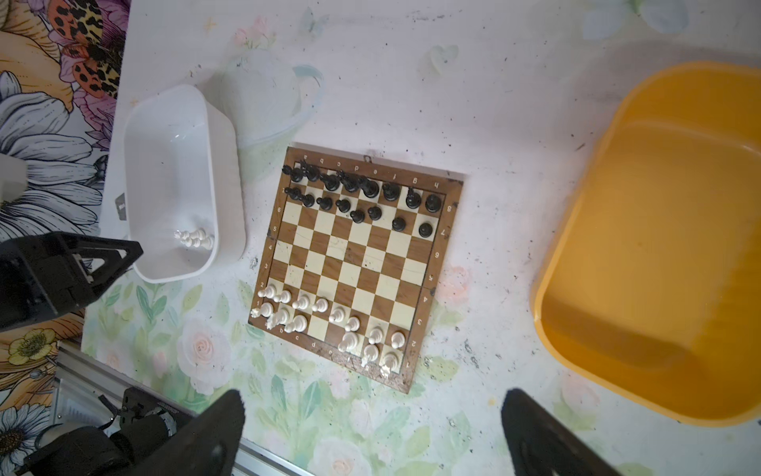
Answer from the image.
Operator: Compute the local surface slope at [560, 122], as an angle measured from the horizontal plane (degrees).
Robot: 0°
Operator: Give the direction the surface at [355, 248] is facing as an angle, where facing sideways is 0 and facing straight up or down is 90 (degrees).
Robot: 90°
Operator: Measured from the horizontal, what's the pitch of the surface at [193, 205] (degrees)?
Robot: 0°
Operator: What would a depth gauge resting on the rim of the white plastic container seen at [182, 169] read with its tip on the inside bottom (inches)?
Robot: 2.4 in
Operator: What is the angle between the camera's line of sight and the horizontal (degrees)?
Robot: 74°
